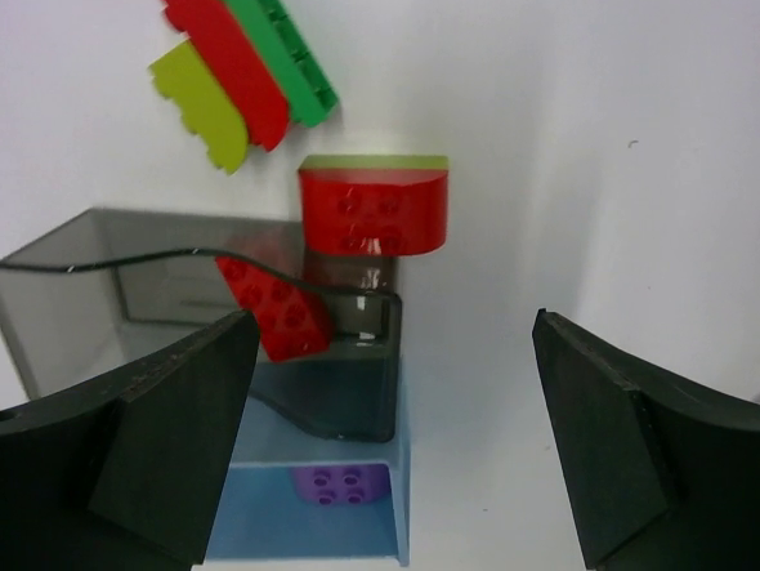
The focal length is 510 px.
Measured sideways from the fingers, the position of the red lego at (196, 13) is 0.069m left.
Measured sideways from the fingers, the position of the purple lego at (325, 486) is 0.042m left.
The along-axis distance from the fingertips to the red lego at (196, 13) works out to 0.097m.
